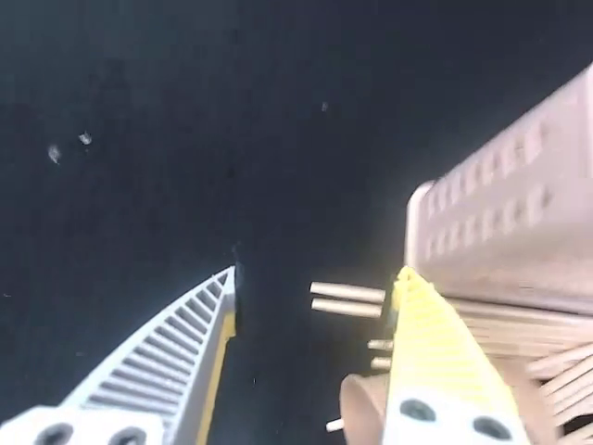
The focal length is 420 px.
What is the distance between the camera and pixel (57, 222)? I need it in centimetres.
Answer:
About 26.1 centimetres from the camera.
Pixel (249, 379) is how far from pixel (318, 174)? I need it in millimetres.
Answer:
Approximately 135 millimetres.
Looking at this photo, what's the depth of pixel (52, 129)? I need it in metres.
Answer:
0.278 metres from the camera.
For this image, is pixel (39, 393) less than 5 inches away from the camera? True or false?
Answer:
False
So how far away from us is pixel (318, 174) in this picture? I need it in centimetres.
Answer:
Roughly 28.2 centimetres.
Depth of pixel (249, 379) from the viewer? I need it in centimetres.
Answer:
Roughly 23.7 centimetres.
